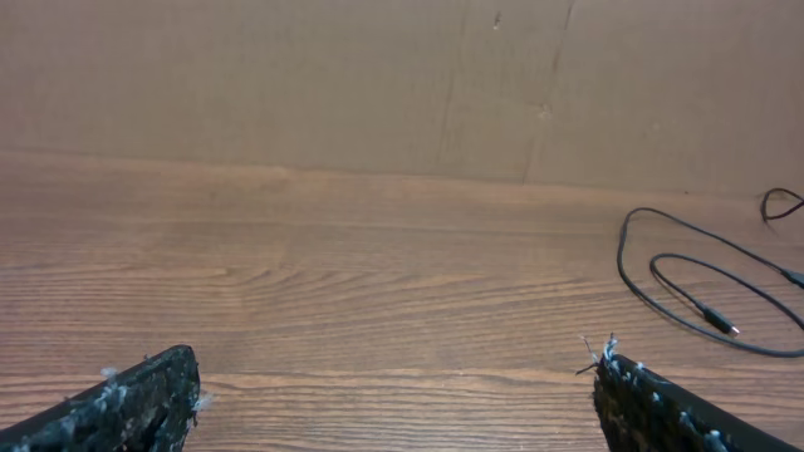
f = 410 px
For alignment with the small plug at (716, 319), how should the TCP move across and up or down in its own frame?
30.5 centimetres to the right, 18.2 centimetres down
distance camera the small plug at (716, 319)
39.3 centimetres
